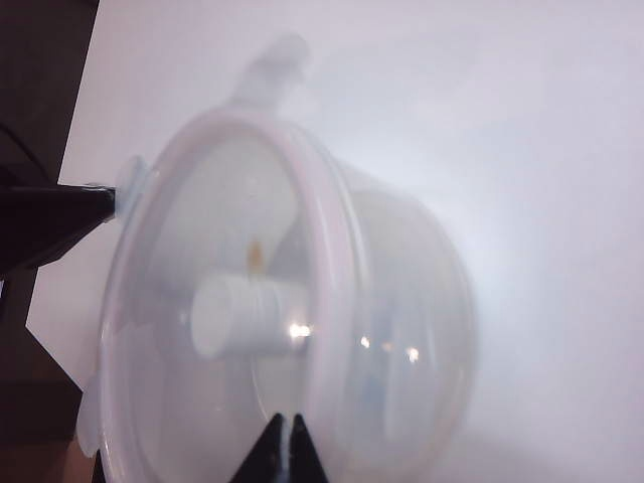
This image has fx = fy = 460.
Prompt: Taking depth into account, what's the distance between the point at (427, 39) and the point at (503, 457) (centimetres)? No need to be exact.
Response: 18 cm

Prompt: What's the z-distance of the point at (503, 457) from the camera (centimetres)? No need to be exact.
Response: 15 cm

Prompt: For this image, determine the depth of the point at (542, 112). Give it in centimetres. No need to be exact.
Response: 16 cm

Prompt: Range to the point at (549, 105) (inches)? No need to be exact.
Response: 6 in

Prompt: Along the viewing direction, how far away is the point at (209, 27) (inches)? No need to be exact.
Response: 16 in

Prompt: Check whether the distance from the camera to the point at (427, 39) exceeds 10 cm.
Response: yes

